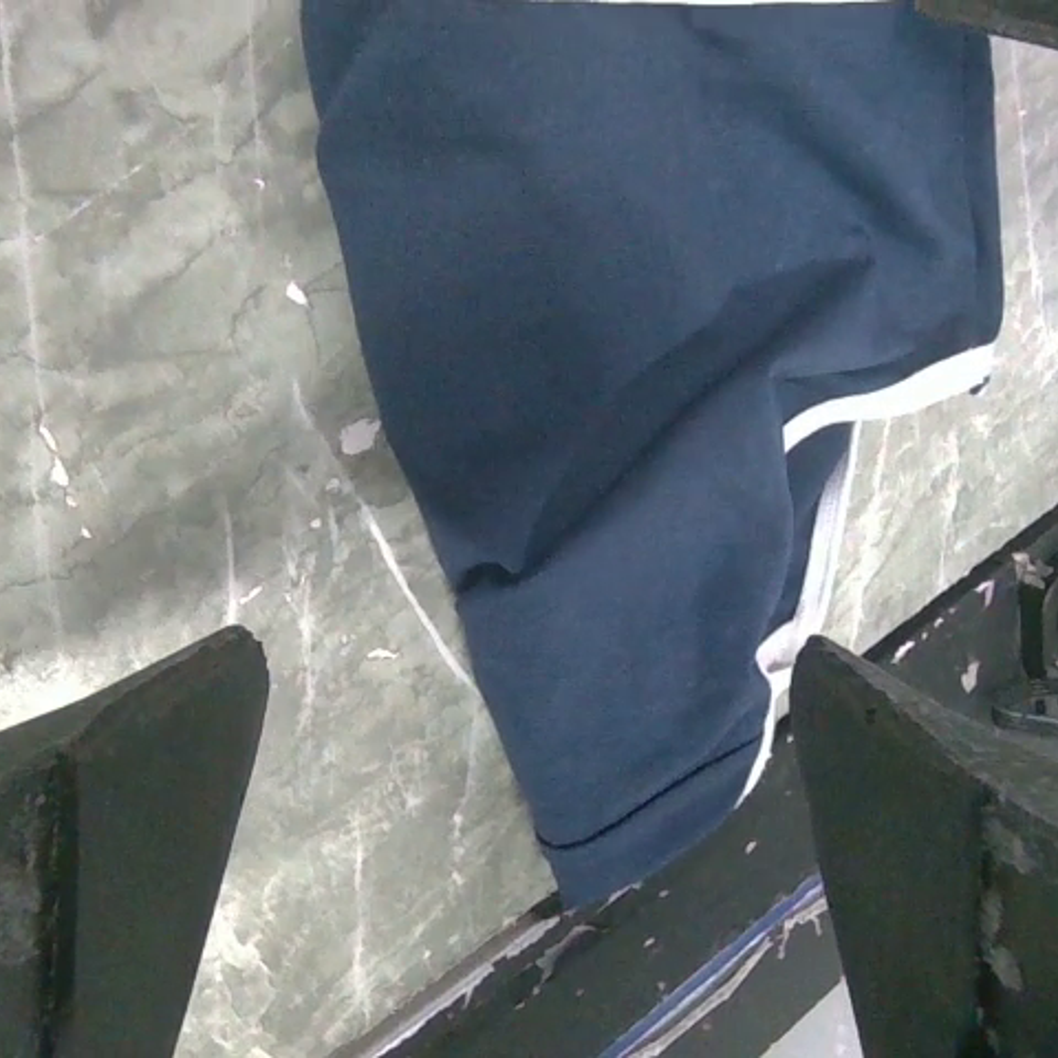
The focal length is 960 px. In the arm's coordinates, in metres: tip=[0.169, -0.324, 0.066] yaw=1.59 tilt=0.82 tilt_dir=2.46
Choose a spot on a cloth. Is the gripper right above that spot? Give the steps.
Cloth: pixel (664, 197)
Spot straight below the gripper: (381, 556)
Error right in the image ≈ 0.056 m
Error up in the image ≈ 0.070 m
Image right, in the arm's axes = (cos(yaw), sin(yaw)) = (cos(1.59), sin(1.59)) = (-0.019, 1.000)
Image up, in the arm's axes = (-sin(yaw), cos(yaw)) = (-1.000, -0.019)
Move = error right × image right + error up × image up = 0.056 × (-0.019, 1.000) + 0.070 × (-1.000, -0.019) = (-0.071, 0.055) m
New position = tip + move = (0.169, -0.324) + (-0.071, 0.055) = (0.098, -0.269) m
Distance to move = √((-0.071)² + 0.055²) = 0.090 m
Lined up (within 0.02 m)? 0.090 ≥ 0.02, so no
